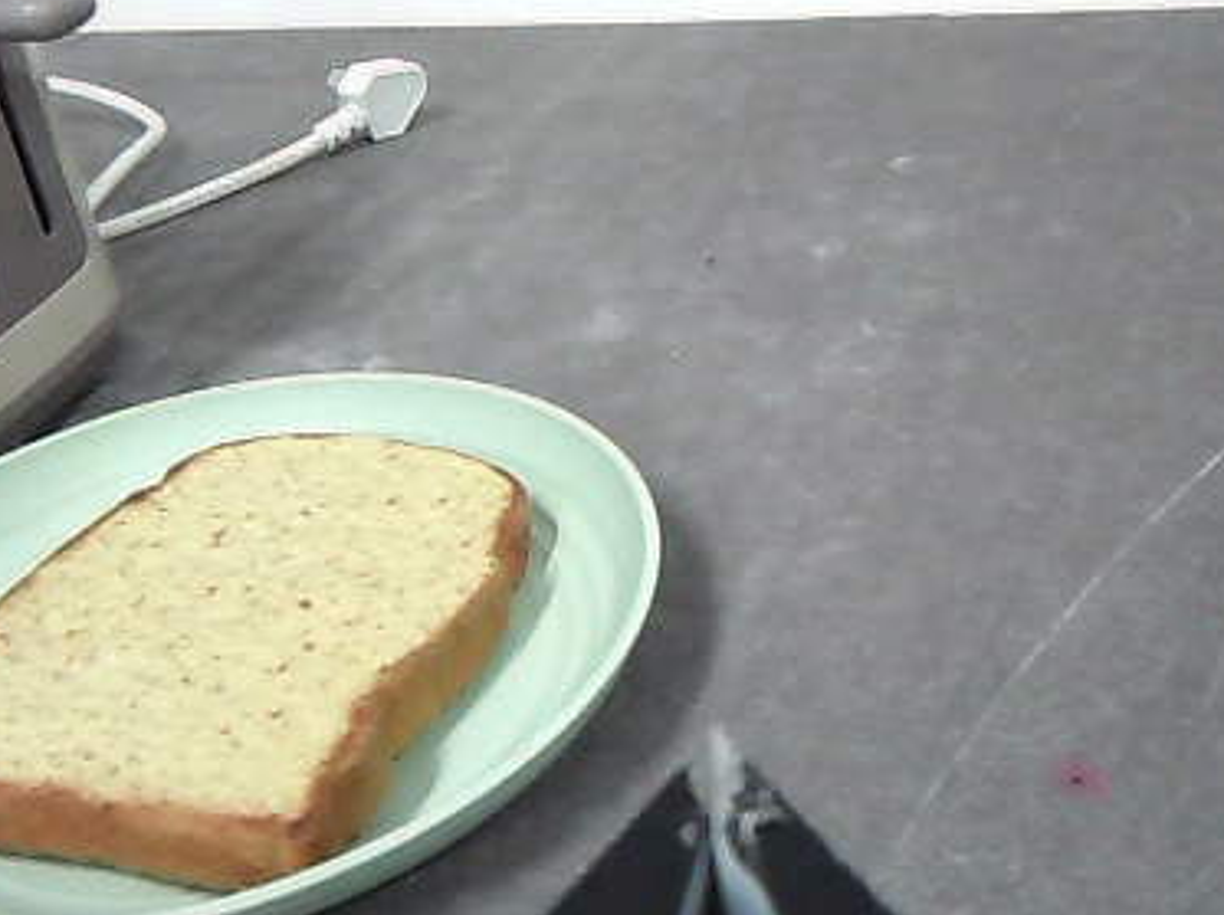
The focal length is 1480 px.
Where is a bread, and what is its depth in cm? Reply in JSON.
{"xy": [201, 687], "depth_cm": 30.5}
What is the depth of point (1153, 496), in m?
0.372
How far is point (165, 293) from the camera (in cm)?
52.9
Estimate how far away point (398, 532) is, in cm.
35.1
